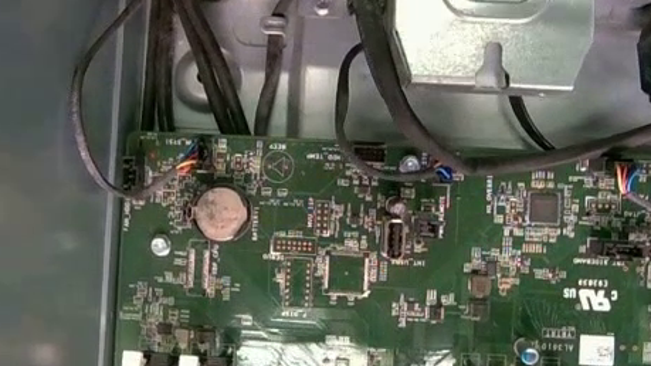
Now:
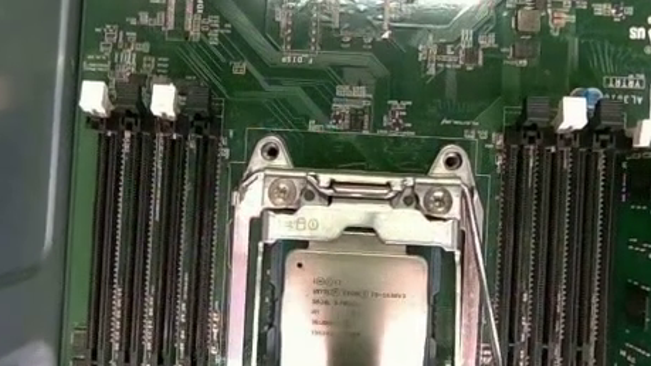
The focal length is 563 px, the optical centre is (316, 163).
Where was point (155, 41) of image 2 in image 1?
[178, 296]
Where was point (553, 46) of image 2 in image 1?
[501, 304]
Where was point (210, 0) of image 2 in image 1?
[223, 264]
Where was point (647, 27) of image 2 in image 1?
[577, 288]
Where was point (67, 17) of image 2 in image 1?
[106, 281]
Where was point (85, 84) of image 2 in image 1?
[125, 351]
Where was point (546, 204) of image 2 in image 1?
out of view
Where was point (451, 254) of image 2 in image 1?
out of view
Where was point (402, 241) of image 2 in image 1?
out of view
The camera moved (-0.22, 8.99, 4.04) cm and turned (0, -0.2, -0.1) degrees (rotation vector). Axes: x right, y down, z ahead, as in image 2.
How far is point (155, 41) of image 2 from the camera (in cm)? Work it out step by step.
Same point in image 1: (178, 296)
Lens distortion: small
With the camera's turn undone = (178, 296) rotated by (0, 0.2, 0.1) degrees = (180, 296)
Parallax in y = 296 - 41 = 255 px
Pixels from centre = 296 - 163 = 133 px
Depth = (focal length * move down - pixels from centre * move ahead) / parallax = (563 * 8.99 - 133 * 4.04) / 255 = (5061.37 - 537.32) / 255 = 4524.05 / 255 = 17.7 cm
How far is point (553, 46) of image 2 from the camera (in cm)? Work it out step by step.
Same point in image 1: (501, 304)
Lens distortion: small
With the camera's turn undone = (501, 304) rotated by (0, 0.2, 0.1) degrees = (503, 304)
Parallax in y = 304 - 46 = 258 px
Pixels from centre = 304 - 163 = 141 px
Depth = (focal length * move down - pixels from centre * move ahead) / parallax = (563 * 8.99 - 141 * 4.04) / 258 = (5061.37 - 569.64) / 258 = 4491.73 / 258 = 17.4 cm
